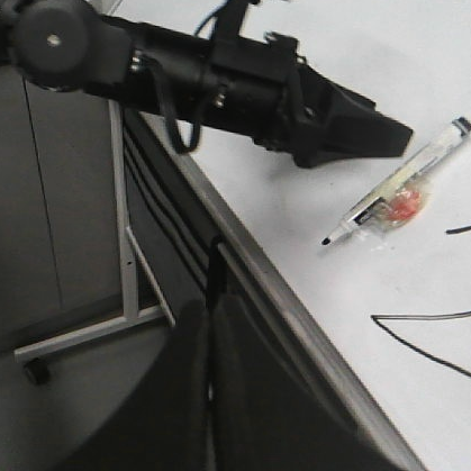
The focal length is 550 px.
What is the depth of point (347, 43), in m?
0.518
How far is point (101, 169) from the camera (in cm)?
118.0
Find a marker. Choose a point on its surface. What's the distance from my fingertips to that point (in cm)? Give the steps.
Where the fingertips would meet: pixel (217, 339), depth ≈ 11.7 cm
Marker: pixel (432, 153), depth ≈ 40.1 cm
Forward = object depth − fingertip depth = 40.1 − 11.7 = 28.4 cm
Right of the fingertips ≈ 15.8 cm
Down from the fingertips ≈ -5.8 cm
Total distance = √(forward² + right² + down²) = √(28.4² + 15.8² + (-5.8)²) = 33.0 cm
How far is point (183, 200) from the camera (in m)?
0.776
